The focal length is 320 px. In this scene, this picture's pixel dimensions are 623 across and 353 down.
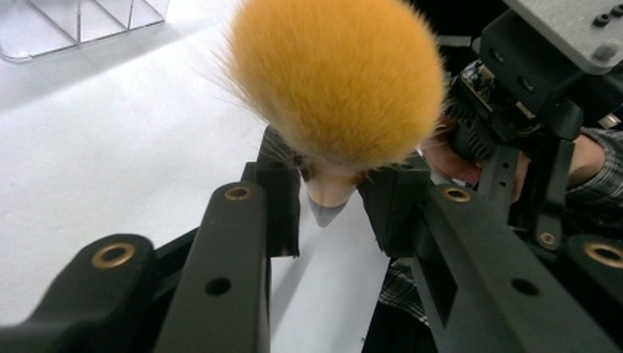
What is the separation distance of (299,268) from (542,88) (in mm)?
175

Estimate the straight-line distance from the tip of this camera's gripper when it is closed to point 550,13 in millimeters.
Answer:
111

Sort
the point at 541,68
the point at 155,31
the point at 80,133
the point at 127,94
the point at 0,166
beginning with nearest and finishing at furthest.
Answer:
the point at 541,68
the point at 0,166
the point at 80,133
the point at 127,94
the point at 155,31

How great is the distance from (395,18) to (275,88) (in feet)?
0.094

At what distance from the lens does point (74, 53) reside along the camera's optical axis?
219 millimetres

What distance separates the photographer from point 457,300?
64mm

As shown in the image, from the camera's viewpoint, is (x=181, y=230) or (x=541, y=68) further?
(x=181, y=230)

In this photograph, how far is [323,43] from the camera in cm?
6.4

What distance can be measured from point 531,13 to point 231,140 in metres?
0.201

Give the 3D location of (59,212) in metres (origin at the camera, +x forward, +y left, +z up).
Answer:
(0.167, 0.134, -0.019)

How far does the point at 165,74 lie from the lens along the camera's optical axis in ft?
0.827

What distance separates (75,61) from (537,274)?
0.903ft

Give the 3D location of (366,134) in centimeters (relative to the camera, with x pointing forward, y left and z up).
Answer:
(6.8, -1.2, 0.9)

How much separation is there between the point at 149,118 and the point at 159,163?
1.49 inches

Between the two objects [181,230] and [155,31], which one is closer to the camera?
[181,230]

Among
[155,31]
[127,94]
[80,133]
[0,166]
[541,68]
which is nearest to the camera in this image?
[541,68]

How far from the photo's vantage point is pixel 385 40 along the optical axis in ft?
0.212

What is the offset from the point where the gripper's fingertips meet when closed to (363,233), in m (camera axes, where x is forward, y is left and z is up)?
(0.170, -0.040, -0.054)

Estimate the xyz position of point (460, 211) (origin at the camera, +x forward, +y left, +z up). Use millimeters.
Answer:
(75, -35, -8)

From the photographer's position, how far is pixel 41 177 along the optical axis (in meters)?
0.171

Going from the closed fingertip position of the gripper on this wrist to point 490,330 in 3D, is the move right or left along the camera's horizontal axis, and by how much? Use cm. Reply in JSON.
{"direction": "right", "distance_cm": 2.5}

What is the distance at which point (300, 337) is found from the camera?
7.93 inches

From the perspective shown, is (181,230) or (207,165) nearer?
(181,230)

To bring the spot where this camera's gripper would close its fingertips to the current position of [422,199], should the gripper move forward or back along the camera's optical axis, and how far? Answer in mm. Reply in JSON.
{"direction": "back", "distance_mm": 20}

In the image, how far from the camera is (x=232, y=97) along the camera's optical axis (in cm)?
27.8

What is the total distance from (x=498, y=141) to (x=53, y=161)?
24.7cm

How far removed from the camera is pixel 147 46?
257 mm
